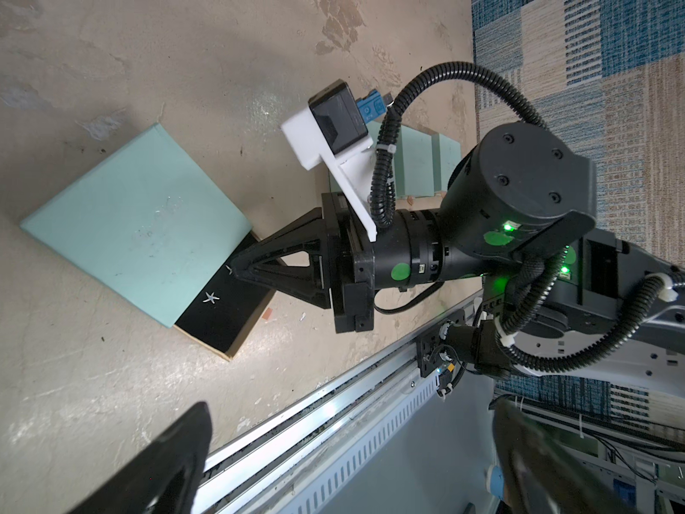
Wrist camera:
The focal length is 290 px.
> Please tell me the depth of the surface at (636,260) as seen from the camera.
8 in.
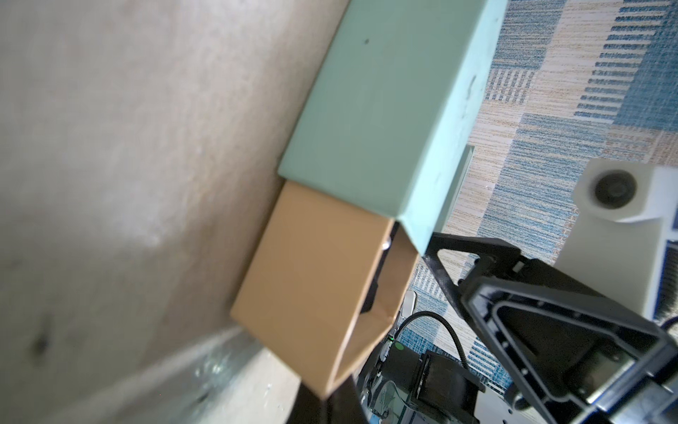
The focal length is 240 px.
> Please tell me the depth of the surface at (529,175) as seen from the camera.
21 in.
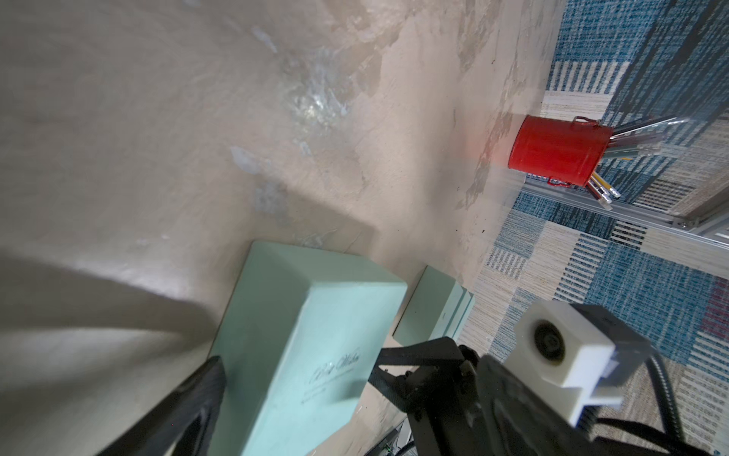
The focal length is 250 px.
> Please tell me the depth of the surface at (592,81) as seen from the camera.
19 in.
